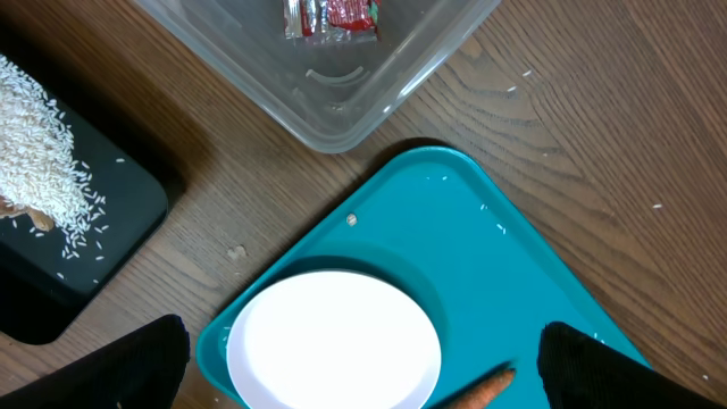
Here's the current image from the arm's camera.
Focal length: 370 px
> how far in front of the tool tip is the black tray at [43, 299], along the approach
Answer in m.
0.172 meters
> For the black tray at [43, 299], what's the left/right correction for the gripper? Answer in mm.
left by 272 millimeters
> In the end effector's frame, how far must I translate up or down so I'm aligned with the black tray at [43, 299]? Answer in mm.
down by 136 millimeters
